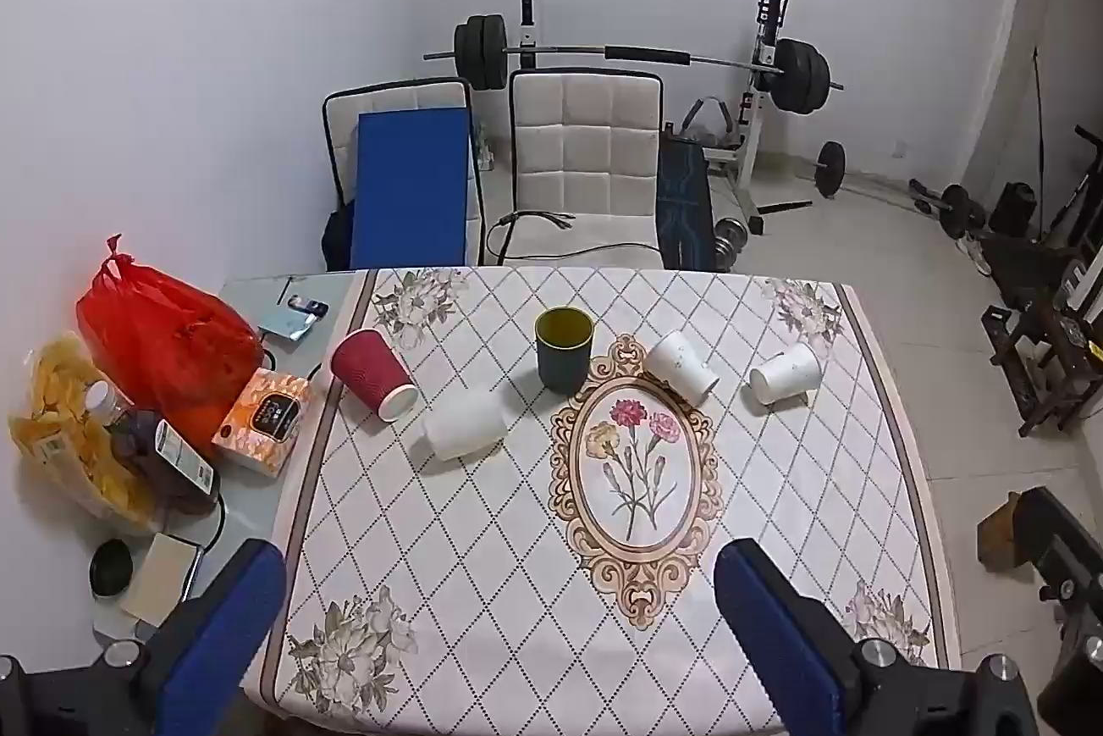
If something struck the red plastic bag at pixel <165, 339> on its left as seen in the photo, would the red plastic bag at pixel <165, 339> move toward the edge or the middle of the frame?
the middle
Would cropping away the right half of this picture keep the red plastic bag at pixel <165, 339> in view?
yes
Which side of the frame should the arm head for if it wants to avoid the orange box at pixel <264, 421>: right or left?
right
